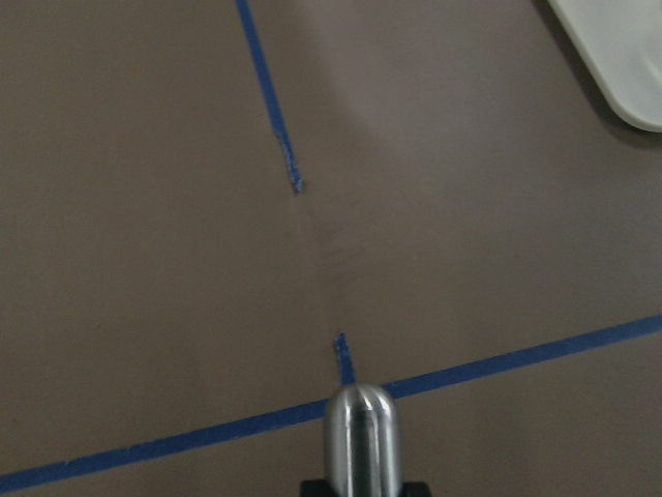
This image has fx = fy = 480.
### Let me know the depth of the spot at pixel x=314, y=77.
39.0 centimeters

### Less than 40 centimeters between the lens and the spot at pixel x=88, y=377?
Yes

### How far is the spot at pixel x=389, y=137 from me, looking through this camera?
36.8 centimeters

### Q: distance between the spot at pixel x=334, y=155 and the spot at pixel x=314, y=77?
7.7 centimeters

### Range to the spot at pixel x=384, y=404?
16.5 centimeters

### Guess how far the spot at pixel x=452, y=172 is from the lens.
35.7 centimeters

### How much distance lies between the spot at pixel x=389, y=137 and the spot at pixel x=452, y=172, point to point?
5.5 centimeters

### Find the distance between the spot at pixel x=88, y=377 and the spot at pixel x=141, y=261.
8.0 centimeters

